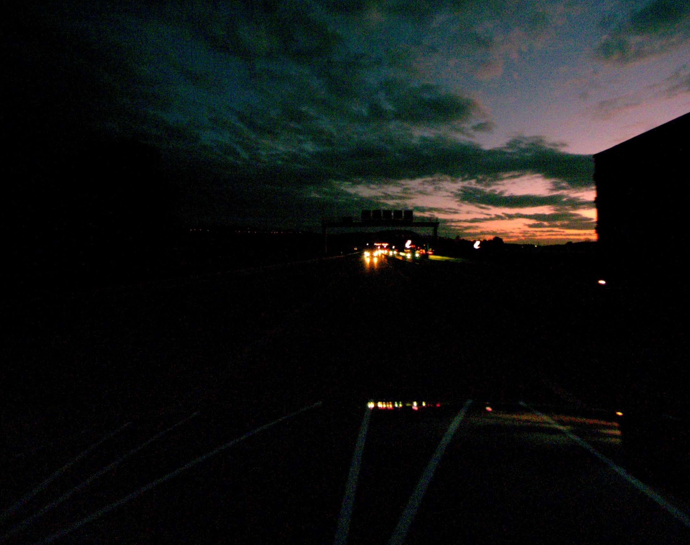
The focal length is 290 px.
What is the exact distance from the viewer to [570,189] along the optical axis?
25.9ft

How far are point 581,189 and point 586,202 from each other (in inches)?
17.4

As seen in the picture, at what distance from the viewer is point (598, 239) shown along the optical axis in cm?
696

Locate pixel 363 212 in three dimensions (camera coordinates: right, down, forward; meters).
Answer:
(3.38, -10.87, 52.38)

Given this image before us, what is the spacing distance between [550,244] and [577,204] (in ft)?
5.52

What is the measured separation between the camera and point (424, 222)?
50559mm

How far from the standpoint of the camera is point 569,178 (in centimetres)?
788

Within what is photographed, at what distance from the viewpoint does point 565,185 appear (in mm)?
8017

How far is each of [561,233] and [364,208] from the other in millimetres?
43323

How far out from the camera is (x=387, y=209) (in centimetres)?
5223

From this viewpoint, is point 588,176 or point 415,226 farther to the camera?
point 415,226

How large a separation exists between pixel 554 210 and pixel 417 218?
142ft

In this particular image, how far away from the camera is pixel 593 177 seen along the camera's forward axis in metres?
6.95

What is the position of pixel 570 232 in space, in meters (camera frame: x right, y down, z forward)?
(6.66, -1.16, 7.97)

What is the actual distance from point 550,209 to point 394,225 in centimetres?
4359

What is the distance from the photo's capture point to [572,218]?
784 centimetres

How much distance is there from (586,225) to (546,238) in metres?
1.84

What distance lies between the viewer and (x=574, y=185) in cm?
765

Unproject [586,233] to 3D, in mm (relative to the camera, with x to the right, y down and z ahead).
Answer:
(6599, -1028, 7322)
